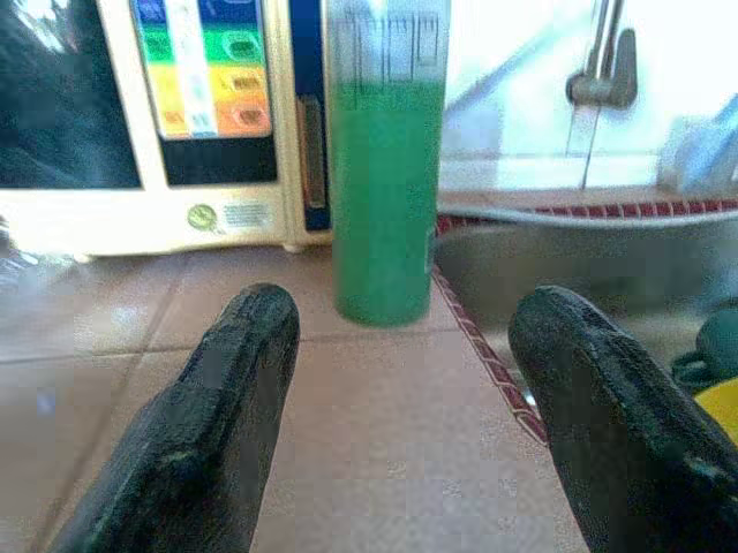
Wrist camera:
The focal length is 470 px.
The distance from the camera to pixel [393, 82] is 20.7 cm.
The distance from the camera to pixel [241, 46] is 25.7 cm.
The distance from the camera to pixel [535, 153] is 50.6 cm.
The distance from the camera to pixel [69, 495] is 16.8 cm.
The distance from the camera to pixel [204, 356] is 7.3 cm.
